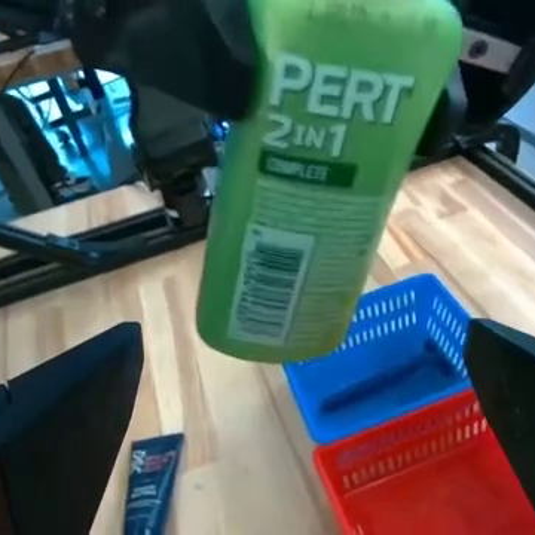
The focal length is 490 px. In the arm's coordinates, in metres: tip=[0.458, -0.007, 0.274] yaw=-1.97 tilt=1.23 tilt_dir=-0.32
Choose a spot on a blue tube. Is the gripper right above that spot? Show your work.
Blue tube: pixel (149, 483)
Going straight down, the gripper lands at: (316, 349)
Error right in the image ≈ -0.163 m
Error up in the image ≈ 0.104 m (as if seen from straight overhead; perspective puts the point's pixel below the landing spot)
Image right, in the arm's axes = (cos(yaw), sin(yaw)) = (cos(-1.97), sin(-1.97)) = (-0.389, -0.921)
Image up, in the arm's axes = (-sin(yaw), cos(yaw)) = (0.921, -0.389)
Move = error right × image right + error up × image up = -0.163 × (-0.389, -0.921) + 0.104 × (0.921, -0.389) = (0.159, 0.110) m
Goal = tip + move = (0.458, -0.007) + (0.159, 0.110) = (0.617, 0.103) m
Length of the move = √(0.159² + 0.110²) = 0.193 m
Lined up (within 0.02 m)? 0.193 ≥ 0.02, so no
